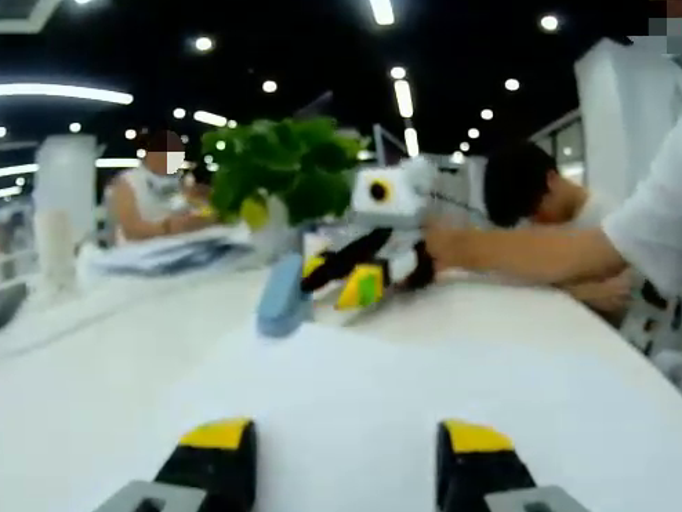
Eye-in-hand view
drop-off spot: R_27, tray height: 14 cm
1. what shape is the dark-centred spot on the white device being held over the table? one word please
round
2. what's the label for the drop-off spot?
it's R_27
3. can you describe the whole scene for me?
it's a big indoor room with a dark ceiling and lots of bright lights, seen from over a white table. a green plant, some papers, a blue object and a handheld device with yellow tips are on or above the table. a few people are around it, including one with their head down on the right.
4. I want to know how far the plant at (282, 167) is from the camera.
The camera is 15.9 inches from the plant at (282, 167).
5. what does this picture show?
a gripper's view across a white table with a leafy green plant, a blue object and a white device with yellow tips held by someone's hand.
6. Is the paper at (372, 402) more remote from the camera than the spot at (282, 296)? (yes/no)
No.
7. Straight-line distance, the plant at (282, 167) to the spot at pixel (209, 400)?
Around 13.3 inches.
